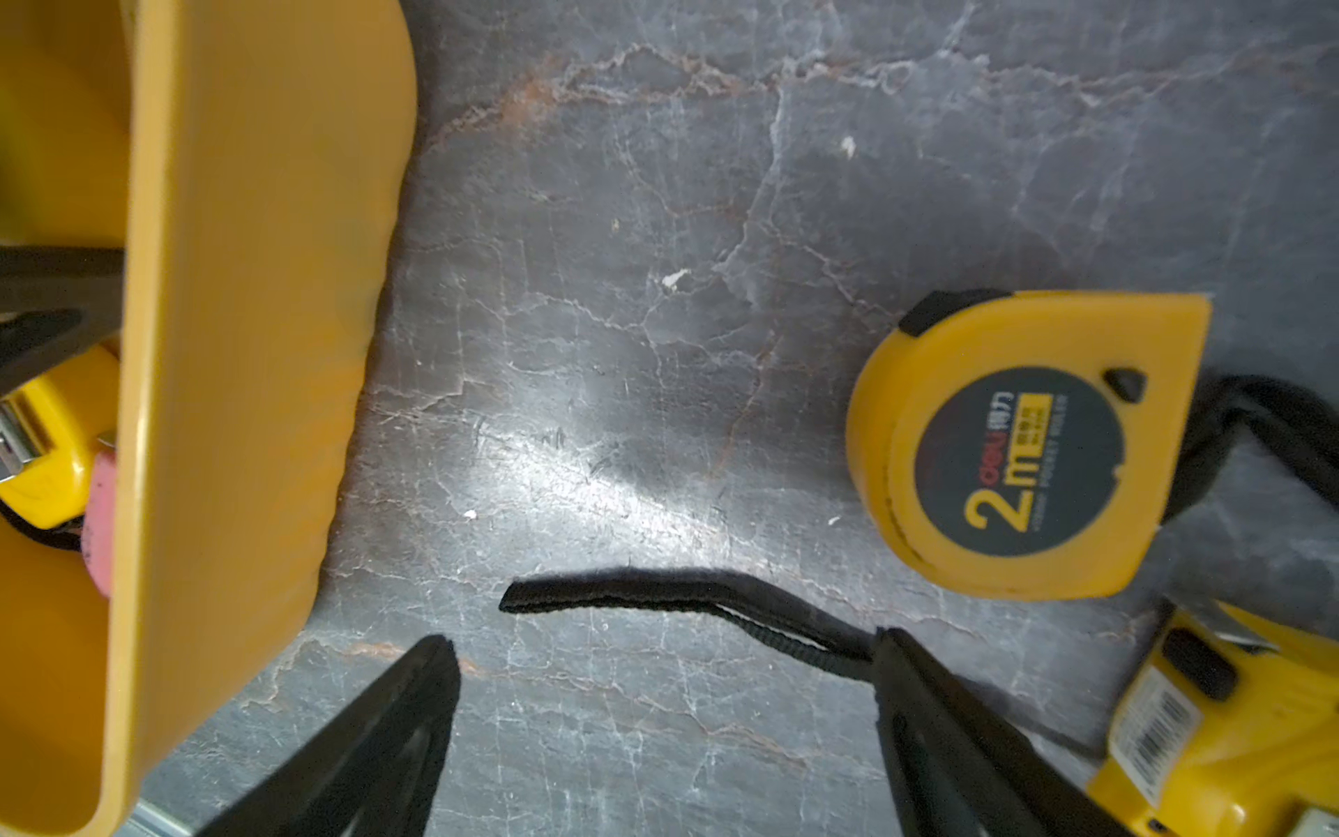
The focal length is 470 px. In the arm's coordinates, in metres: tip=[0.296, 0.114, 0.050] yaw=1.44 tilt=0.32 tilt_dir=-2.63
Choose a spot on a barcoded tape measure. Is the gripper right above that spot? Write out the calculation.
Barcoded tape measure: at (1216, 732)
Going straight down, the gripper lands at: (692, 559)
Error right in the picture: about 0.111 m
Error up in the picture: about -0.011 m
Picture right, in the arm's axes = (cos(yaw), sin(yaw)) = (cos(1.44), sin(1.44)) = (0.130, 0.991)
Picture up, in the arm's axes = (-sin(yaw), cos(yaw)) = (-0.991, 0.130)
Move = error right * picture right + error up * picture up = 0.111 * (0.130, 0.991) + (-0.011) * (-0.991, 0.130) = (0.025, 0.109) m
Target = tip + move = (0.296, 0.114) + (0.025, 0.109) = (0.321, 0.223) m
Distance to move = sqrt(0.025^2 + 0.109^2) = 0.112 m
Lined up (within 0.02 m)? 0.112 >= 0.02, so no
